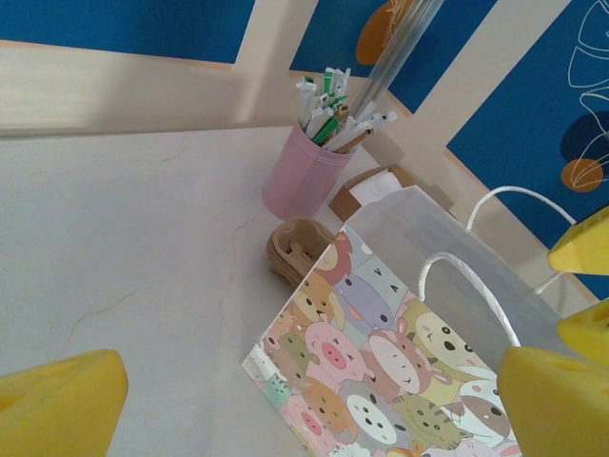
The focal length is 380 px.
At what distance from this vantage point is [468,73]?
2.507ft

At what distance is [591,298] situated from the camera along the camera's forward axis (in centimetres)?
67.9

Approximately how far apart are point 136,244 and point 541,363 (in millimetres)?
490

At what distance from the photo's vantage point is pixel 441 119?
0.826m

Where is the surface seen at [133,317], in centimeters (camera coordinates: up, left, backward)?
(-10.2, 19.5, -42.4)

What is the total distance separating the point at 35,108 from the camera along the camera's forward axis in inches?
20.43

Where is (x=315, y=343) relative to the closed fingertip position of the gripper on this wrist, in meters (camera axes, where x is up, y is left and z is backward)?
(-0.067, -0.008, -0.238)

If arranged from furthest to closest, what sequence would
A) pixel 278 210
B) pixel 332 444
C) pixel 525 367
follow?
pixel 278 210 > pixel 332 444 > pixel 525 367

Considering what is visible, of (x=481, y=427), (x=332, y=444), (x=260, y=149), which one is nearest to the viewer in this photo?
(x=481, y=427)

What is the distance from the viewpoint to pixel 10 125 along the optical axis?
0.518 m

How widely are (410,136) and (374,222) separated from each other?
2.004ft

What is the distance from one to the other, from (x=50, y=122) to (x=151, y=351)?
0.384 meters

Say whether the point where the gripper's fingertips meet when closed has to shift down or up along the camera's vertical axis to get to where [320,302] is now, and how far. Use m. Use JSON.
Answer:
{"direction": "down", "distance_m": 0.027}

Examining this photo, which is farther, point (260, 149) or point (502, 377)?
point (260, 149)

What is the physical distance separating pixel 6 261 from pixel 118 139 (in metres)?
0.260

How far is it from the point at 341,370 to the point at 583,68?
667 mm

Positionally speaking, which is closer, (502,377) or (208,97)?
(502,377)

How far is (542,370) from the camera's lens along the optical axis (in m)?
0.077

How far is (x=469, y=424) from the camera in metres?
0.256

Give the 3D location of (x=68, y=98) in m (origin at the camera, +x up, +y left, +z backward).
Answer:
(0.187, 0.341, -0.536)

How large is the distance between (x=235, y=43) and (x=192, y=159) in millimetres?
206

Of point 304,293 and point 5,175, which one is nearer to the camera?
point 304,293

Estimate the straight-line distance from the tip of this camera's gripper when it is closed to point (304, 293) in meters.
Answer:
0.226

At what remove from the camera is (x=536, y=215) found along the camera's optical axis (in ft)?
2.367

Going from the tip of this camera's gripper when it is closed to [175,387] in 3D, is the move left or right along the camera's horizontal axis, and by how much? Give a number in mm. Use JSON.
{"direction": "left", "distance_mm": 139}

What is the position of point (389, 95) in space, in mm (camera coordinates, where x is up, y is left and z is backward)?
(321, -206, -907)

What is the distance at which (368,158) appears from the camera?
90.8cm
